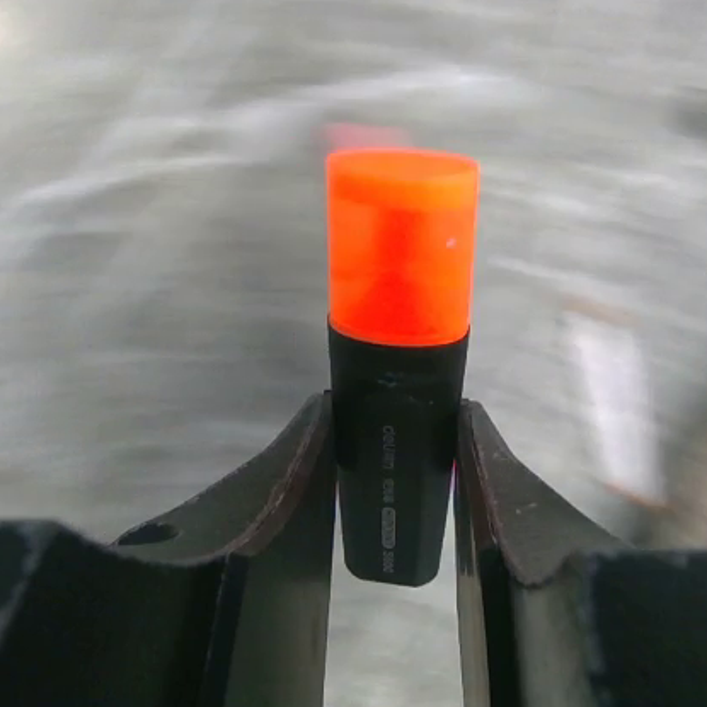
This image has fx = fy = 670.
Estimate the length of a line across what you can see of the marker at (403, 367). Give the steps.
Physical size ≈ 2.5 cm
Edges: (331, 367), (464, 367)
Apparent size = 464 - 331 = 133 px
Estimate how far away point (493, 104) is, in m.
0.248
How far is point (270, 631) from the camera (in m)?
0.072
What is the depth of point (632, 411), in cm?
33.6
